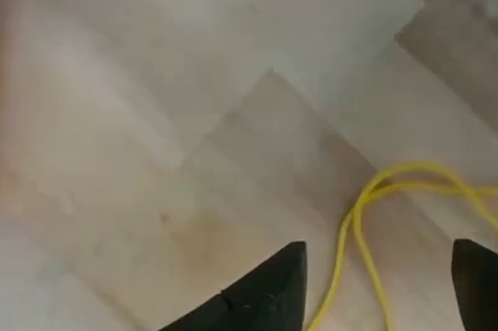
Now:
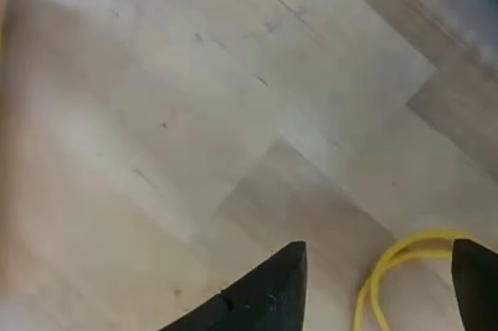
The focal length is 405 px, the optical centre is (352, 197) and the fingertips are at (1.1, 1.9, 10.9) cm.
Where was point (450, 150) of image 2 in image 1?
[436, 86]
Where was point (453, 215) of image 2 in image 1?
[434, 148]
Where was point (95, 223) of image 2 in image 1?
[82, 148]
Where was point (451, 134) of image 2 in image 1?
[438, 70]
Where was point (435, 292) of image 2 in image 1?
[415, 222]
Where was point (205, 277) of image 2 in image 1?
[192, 204]
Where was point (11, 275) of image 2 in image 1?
out of view
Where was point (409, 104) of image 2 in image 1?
[397, 39]
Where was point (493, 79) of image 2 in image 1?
[482, 18]
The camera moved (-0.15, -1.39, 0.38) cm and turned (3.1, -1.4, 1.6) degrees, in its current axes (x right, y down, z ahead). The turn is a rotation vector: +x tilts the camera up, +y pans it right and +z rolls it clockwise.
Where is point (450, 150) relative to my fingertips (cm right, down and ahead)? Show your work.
In image 1: (436, 86)
Lens distortion: small
Corrected for the turn = (436, 86) rotated by (-3.1, 1.4, -1.6) degrees = (442, 106)
Disparity in y = 106 - 150 = -44 px
Pixels from centre = 106 - 197 = -91 px
Depth = (focal length × move down - pixels from centre × move ahead) / disparity = (405 × (-1.39) - (-91) × 0.38) / (-44) = (-562.95 - (-34.58)) / (-44) = -528.37 / (-44) = 12.0 cm
Right of the camera = (x - centre x) × depth / focal length = (450 - 352) × 12.0 / 405 = 2.9 cm
Down from the camera = (y - centre y) × depth / focal length = (150 - 197) × 12.0 / 405 = -1.4 cm
Offset = (right, down, depth) - fingertips = (2.9, -1.4, 12.0) - (1.1, 1.9, 10.9) = (1.8, -3.3, 1.1) cm
Between the fingers? no
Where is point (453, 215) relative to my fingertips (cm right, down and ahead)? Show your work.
In image 1: (434, 148)
Lens distortion: small
Corrected for the turn = (434, 148) rotated by (-3.1, 1.4, -1.6) degrees = (443, 168)
Disparity in y = 168 - 215 = -47 px
Pixels from centre = 168 - 197 = -29 px
Depth = (focal length × move down - pixels from centre × move ahead) / disparity = (405 × (-1.39) - (-29) × 0.38) / (-47) = (-562.95 - (-11.02)) / (-47) = -551.93 / (-47) = 11.7 cm
Right of the camera = (x - centre x) × depth / focal length = (453 - 352) × 11.7 / 405 = 2.9 cm
Down from the camera = (y - centre y) × depth / focal length = (215 - 197) × 11.7 / 405 = 0.5 cm
Offset = (right, down, depth) - fingertips = (2.9, 0.5, 11.7) - (1.1, 1.9, 10.9) = (1.8, -1.4, 0.8) cm
Between the fingers? maybe
